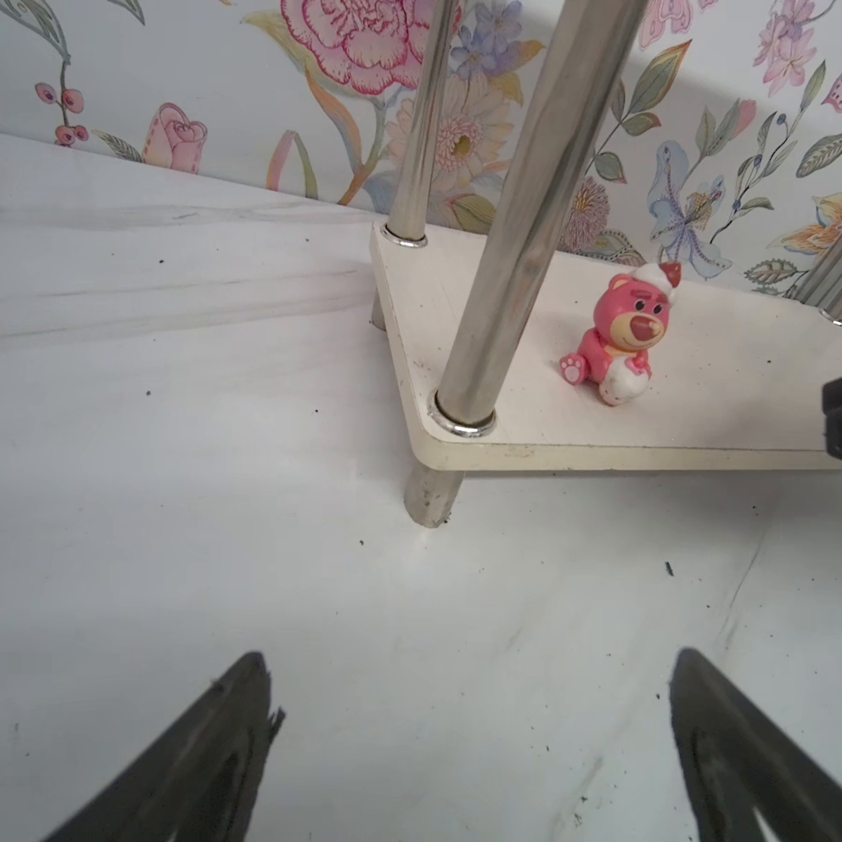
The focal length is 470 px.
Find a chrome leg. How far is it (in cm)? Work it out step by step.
Pixel: (505, 240)
Edges: (500, 199), (563, 222)
Size in the image = √((563 - 500)² + (222 - 199)²) = 67 px
True size ≈ 2.1 cm
Distance from the camera = focal length × true size / size in the image = 470 × 2.1 / 67 = 14.7 cm
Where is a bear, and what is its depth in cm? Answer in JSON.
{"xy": [625, 332], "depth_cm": 22.7}
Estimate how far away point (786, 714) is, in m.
0.226
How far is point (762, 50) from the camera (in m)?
0.548
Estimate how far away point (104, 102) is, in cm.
42.0
